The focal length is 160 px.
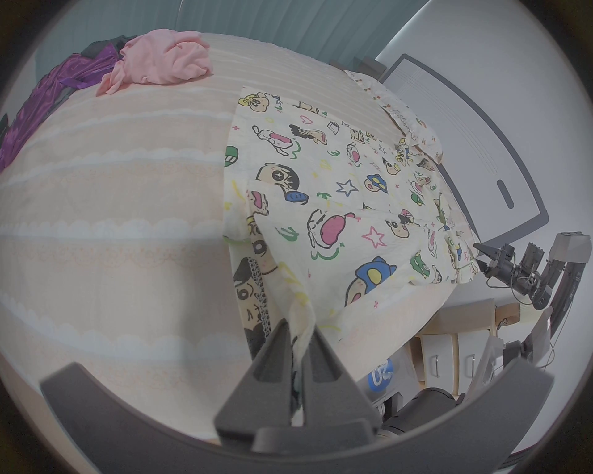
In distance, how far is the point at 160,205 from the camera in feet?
0.32

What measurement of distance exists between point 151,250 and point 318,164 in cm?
18.8

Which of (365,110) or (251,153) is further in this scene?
(365,110)

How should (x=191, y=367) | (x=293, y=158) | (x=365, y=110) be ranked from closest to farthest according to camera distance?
(x=191, y=367) < (x=293, y=158) < (x=365, y=110)

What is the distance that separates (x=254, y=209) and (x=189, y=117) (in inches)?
6.12

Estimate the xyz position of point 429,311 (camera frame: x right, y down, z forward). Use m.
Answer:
(0.205, 0.114, 0.186)

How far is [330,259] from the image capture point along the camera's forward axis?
0.399ft

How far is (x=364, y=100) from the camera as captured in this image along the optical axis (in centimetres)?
52.4

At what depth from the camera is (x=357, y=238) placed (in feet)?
0.45

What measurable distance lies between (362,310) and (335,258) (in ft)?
0.17

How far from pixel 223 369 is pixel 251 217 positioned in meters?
0.10

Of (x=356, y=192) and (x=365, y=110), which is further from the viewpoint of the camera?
(x=365, y=110)

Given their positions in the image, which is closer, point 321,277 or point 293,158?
point 321,277

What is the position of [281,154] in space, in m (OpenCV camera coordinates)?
(-0.015, -0.089, 0.161)

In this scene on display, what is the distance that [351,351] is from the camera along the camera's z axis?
11.3 cm

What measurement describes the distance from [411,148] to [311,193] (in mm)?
649

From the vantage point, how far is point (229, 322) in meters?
0.09

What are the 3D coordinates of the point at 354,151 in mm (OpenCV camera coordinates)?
(100, -145, 242)

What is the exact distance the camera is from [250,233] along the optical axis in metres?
0.10

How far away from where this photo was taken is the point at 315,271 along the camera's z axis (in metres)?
0.11

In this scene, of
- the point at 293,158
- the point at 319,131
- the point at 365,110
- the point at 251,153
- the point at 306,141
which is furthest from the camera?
the point at 365,110

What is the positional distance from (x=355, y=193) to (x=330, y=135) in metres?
0.12

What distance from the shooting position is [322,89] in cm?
34.8
